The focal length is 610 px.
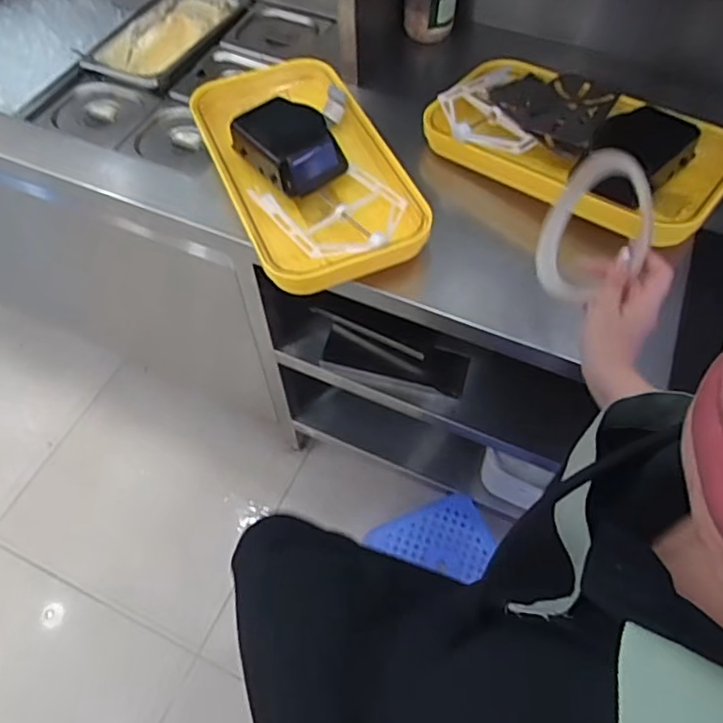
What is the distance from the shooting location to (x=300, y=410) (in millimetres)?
1381

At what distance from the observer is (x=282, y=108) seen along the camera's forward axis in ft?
2.947

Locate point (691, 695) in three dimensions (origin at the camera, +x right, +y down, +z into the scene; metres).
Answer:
(0.089, 0.091, 0.166)

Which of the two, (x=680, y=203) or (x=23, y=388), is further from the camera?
(x=23, y=388)

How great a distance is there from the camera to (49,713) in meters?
1.271

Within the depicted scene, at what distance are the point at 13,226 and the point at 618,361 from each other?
66.35 inches

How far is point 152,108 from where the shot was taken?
3.550 feet

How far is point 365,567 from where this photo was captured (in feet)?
2.135

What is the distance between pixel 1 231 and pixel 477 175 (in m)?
1.406

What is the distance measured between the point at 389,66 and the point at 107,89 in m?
0.530

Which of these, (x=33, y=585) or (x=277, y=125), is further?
(x=33, y=585)

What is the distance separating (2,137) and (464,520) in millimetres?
1066

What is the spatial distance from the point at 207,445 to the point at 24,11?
3.517ft

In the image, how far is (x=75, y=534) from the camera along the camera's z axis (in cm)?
147.6

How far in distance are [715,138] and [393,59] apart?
1.996 ft

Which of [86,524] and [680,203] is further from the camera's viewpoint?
[86,524]

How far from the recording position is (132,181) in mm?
936

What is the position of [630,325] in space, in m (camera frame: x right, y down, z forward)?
(0.258, -0.035, 0.587)

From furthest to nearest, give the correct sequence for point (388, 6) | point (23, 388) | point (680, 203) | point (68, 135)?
1. point (23, 388)
2. point (388, 6)
3. point (68, 135)
4. point (680, 203)

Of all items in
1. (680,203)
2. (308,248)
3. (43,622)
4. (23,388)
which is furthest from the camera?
(23,388)

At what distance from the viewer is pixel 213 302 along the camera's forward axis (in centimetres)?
171.9

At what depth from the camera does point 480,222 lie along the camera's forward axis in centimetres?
93.2

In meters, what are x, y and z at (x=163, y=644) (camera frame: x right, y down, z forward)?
(-0.438, 0.624, 1.348)
